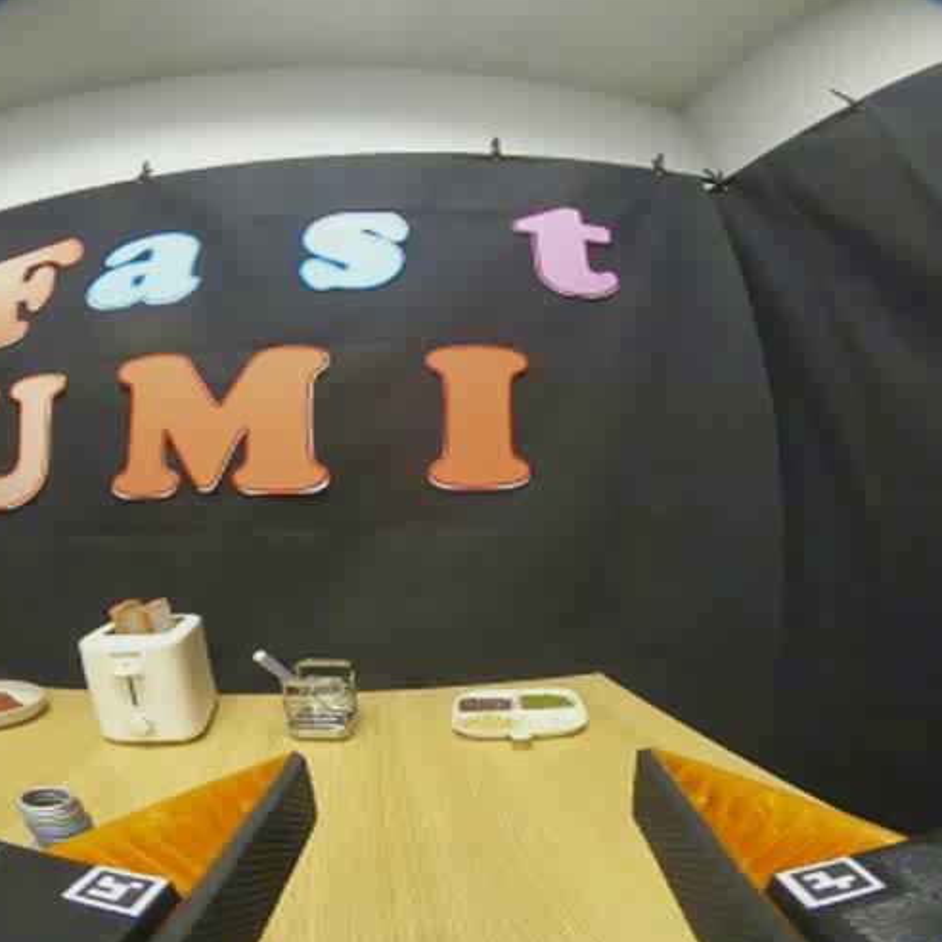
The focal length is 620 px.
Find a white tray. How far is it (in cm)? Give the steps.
Position in the image: (519, 713)
Edges: (450, 714), (586, 714)
Size in the image = 586 - 450 = 136 px
True size ~ 17.8 cm
Distance = focal length * true size / size in the image = 620 * 17.8 / 136 = 81.1 cm
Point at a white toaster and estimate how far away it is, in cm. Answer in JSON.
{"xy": [148, 676], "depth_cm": 69.0}
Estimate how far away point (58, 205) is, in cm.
93.5
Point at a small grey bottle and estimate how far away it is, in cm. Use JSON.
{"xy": [52, 814], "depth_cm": 17.3}
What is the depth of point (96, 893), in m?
0.07
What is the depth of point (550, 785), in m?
0.57
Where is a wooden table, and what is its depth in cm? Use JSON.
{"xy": [437, 904], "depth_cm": 36.2}
